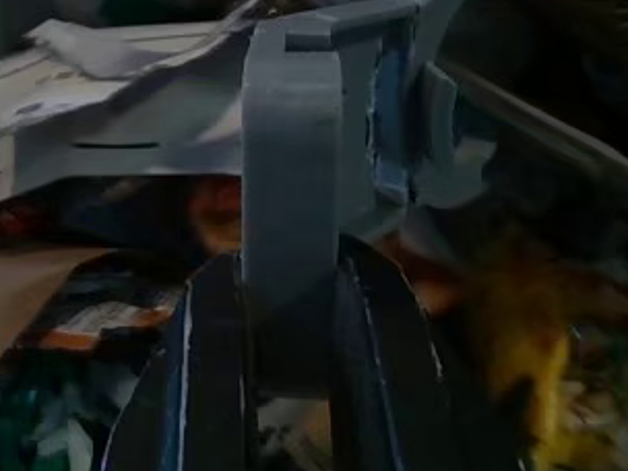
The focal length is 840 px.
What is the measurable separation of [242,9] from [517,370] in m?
0.130

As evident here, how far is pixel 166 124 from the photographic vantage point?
8.95 inches

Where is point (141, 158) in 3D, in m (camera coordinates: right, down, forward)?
(-0.047, -0.021, 0.221)

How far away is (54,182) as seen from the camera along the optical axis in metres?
0.221

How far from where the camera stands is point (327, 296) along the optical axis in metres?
0.102

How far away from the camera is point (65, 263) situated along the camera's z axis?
0.187 m

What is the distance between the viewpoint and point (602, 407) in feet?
0.772

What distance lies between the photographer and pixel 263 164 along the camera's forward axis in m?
0.096

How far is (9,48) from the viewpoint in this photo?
255 mm

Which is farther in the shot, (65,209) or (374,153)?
(65,209)

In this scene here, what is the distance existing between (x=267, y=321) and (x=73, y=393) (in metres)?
0.099

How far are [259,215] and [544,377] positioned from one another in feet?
0.509

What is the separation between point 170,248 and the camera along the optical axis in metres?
0.207

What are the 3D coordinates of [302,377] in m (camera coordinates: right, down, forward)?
(-0.002, 0.017, 0.104)

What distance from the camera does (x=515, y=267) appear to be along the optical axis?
0.269 m

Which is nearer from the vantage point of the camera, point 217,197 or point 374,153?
point 374,153

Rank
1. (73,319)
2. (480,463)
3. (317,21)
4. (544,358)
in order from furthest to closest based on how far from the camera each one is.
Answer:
(544,358)
(73,319)
(317,21)
(480,463)

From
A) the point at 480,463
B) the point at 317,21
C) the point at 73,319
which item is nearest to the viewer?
the point at 480,463

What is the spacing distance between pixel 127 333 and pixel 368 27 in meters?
0.090

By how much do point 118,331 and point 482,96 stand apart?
129mm

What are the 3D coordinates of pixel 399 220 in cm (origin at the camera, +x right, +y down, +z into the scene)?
(1.4, -0.3, 14.3)

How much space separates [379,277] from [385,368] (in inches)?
0.64

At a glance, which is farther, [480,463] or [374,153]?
[374,153]
